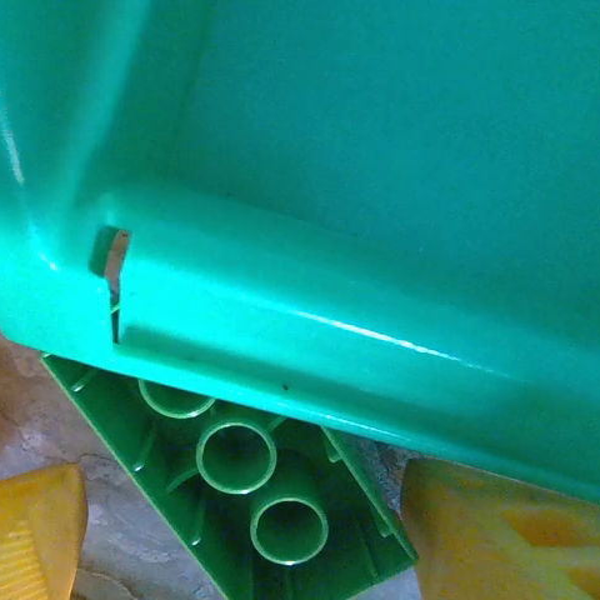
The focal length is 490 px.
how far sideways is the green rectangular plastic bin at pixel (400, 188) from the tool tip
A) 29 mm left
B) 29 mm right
B
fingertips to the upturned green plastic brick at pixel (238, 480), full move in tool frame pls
1 mm left; 10 mm up; 9 mm back
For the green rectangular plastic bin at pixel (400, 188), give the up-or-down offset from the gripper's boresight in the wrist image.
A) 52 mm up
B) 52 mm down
A
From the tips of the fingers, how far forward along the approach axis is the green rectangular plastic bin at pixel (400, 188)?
20 mm
